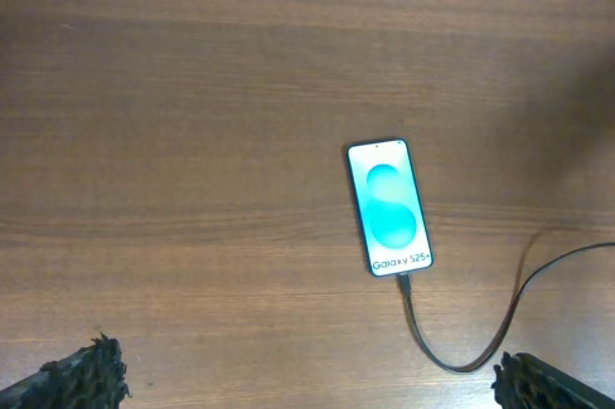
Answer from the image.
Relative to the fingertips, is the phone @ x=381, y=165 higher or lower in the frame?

Higher.

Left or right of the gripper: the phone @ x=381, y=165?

Right.

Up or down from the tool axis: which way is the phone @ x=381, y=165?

Down.

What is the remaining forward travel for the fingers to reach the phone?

40.4 centimeters.

